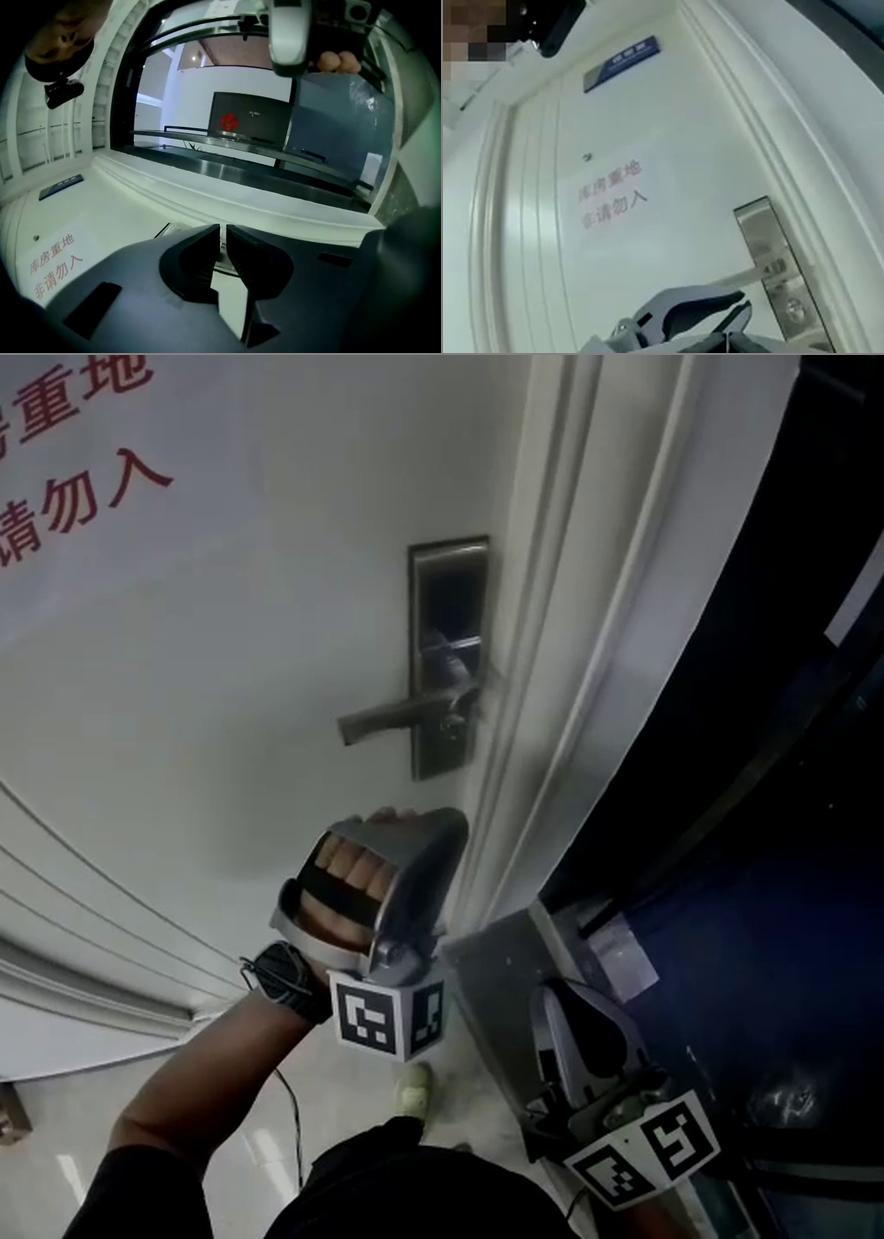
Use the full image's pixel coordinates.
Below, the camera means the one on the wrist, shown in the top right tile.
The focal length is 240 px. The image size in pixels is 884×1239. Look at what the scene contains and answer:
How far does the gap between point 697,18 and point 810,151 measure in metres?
0.597

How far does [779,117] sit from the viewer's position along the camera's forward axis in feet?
1.346

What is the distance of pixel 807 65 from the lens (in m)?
0.462

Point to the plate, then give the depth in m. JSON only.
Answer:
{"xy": [774, 259], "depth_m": 0.340}

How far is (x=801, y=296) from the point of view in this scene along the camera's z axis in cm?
29.3

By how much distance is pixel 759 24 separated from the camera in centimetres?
59.0

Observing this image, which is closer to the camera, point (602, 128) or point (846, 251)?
point (846, 251)

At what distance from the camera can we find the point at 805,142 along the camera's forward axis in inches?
14.19

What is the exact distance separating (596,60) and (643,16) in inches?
9.57

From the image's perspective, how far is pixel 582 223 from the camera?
0.564 meters

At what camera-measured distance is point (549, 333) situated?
0.480 meters

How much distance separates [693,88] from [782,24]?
0.309 metres

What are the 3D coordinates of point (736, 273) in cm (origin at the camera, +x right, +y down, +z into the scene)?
(11.9, 16.1, 36.1)

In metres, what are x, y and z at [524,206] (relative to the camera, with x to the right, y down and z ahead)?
(-0.428, 0.080, 0.704)

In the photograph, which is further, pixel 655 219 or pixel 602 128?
pixel 602 128

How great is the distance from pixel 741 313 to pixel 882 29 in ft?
1.987

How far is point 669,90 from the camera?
633 mm

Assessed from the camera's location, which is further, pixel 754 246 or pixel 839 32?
pixel 839 32
